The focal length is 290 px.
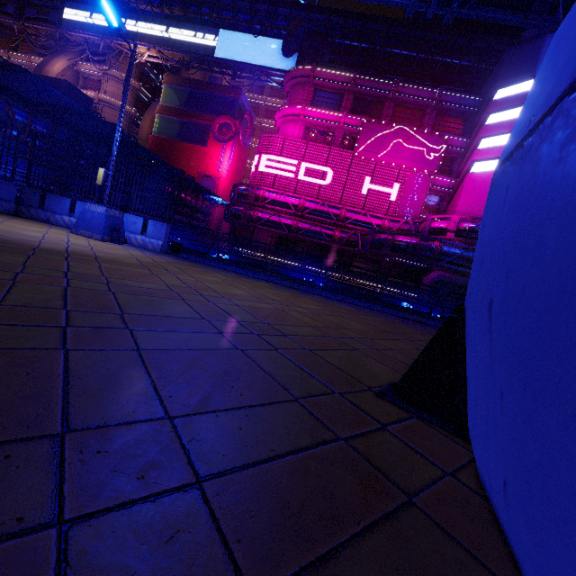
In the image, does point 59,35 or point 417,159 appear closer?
point 417,159

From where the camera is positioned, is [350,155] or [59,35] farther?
[59,35]

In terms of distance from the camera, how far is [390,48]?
131 ft

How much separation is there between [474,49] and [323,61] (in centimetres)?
2069

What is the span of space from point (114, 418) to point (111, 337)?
42.2 inches

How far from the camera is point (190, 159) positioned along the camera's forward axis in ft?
152

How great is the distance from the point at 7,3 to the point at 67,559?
265ft

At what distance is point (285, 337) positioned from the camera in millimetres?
3523

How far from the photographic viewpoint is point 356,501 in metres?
1.27

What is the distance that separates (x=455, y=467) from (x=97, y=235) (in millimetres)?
9897

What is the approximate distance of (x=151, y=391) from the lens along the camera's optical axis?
1688mm

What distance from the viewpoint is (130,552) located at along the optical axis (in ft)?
2.81

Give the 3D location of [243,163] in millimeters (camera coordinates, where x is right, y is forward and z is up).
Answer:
(-8169, 52812, 22858)

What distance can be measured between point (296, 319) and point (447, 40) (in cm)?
5127

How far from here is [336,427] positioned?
1.82 meters

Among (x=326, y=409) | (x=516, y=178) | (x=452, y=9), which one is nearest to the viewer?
(x=516, y=178)

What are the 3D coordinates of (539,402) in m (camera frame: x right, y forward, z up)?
(0.79, 0.90, -0.36)

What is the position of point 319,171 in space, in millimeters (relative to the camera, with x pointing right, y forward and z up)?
(3879, 34969, 14151)

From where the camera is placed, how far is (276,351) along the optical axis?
9.68 ft

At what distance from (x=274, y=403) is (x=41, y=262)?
166 inches

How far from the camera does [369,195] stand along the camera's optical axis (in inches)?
1356

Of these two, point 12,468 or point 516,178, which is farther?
point 516,178

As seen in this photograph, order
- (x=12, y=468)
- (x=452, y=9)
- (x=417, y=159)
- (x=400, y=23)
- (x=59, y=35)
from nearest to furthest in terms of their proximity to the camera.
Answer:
(x=12, y=468) → (x=452, y=9) → (x=417, y=159) → (x=400, y=23) → (x=59, y=35)
